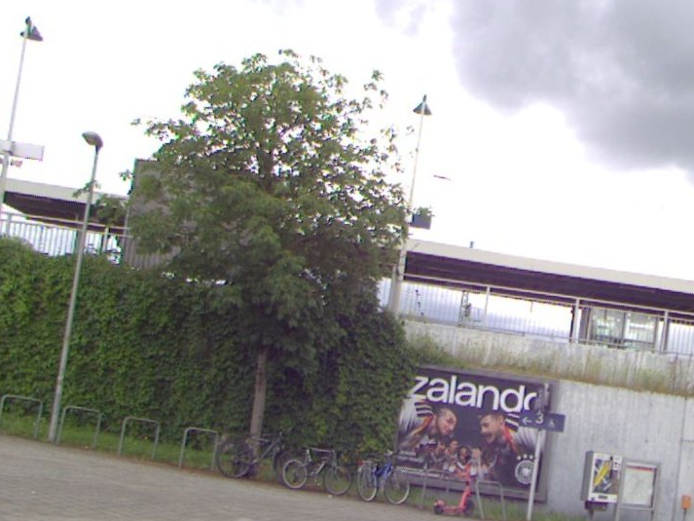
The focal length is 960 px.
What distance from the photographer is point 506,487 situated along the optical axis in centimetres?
2244

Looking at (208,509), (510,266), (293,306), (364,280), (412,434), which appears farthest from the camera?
(510,266)

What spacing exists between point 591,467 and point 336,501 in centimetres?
568

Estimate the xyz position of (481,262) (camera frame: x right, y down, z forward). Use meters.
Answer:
(5.19, 0.06, 36.81)

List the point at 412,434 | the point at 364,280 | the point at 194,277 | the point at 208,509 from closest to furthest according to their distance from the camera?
1. the point at 208,509
2. the point at 194,277
3. the point at 364,280
4. the point at 412,434

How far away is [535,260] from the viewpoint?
1439 inches

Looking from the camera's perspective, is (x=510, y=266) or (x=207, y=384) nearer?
(x=207, y=384)

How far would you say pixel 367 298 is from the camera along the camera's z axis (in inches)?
929

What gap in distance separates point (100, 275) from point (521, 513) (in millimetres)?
11316

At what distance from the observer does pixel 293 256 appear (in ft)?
63.6

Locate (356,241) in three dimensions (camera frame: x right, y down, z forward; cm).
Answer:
(25, -36, 2008)

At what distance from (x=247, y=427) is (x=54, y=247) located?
628 cm

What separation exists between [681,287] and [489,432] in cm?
1634

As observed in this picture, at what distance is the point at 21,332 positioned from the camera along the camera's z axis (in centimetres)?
2389

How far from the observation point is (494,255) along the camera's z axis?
36777 mm

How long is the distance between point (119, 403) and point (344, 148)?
7933 mm

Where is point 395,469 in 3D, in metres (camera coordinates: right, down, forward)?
(1.16, 4.82, 22.76)

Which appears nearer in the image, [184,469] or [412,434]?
[184,469]

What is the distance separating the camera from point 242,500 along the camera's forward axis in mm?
14208

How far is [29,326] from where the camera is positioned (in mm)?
23990

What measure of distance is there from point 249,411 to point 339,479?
4.33 meters

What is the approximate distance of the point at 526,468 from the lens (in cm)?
2249

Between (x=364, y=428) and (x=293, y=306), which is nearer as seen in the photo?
(x=293, y=306)
